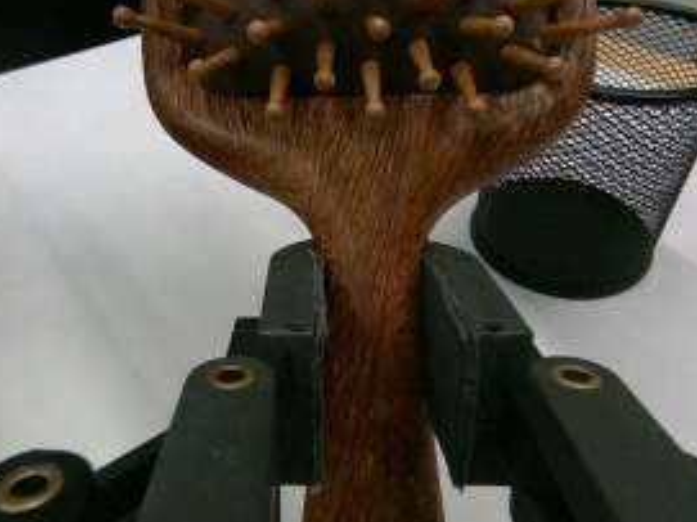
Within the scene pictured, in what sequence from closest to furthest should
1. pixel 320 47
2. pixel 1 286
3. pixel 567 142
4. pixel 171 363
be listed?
1. pixel 320 47
2. pixel 567 142
3. pixel 171 363
4. pixel 1 286

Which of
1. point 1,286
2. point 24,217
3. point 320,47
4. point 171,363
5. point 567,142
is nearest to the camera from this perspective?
point 320,47

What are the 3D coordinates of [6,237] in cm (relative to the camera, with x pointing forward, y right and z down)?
(28.0, -17.8, -1.2)

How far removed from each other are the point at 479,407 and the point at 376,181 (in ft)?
0.12

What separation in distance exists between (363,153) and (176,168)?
0.866 feet

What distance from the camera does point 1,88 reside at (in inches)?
15.86

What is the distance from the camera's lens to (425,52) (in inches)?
3.22

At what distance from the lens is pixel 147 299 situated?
248mm

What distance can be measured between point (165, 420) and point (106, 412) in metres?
0.02

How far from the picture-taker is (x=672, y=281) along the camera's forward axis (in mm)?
255

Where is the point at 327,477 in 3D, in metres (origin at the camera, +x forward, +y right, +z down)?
(0.081, -0.003, 0.031)

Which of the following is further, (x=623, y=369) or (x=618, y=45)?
(x=618, y=45)

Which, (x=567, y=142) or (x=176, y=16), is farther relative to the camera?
(x=567, y=142)

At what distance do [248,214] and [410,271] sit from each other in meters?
0.22

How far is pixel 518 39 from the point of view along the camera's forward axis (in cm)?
8.5

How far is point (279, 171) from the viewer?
0.08 metres

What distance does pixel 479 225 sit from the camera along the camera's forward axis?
0.27 metres

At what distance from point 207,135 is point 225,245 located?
0.644 ft

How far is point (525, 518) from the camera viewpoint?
68 millimetres

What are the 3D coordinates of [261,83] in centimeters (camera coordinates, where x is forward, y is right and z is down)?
(8.3, -1.3, -2.7)

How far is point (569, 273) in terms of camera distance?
24.2 cm

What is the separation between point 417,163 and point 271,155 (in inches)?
0.87

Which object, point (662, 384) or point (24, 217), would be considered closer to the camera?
point (662, 384)
